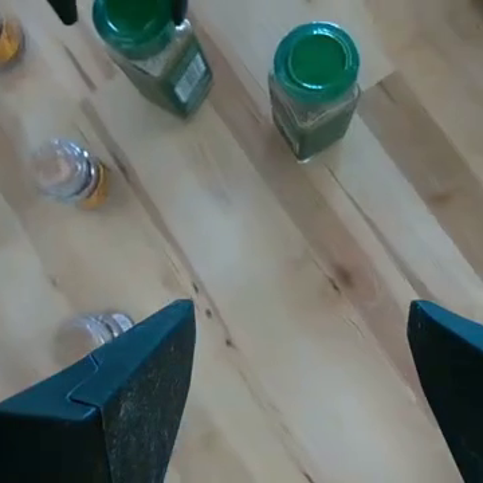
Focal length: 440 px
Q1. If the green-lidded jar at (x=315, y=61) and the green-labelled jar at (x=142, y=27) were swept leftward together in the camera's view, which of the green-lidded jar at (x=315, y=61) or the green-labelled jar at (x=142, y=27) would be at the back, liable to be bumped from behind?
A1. the green-lidded jar

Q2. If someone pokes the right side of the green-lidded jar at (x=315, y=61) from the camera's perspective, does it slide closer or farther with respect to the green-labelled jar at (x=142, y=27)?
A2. closer

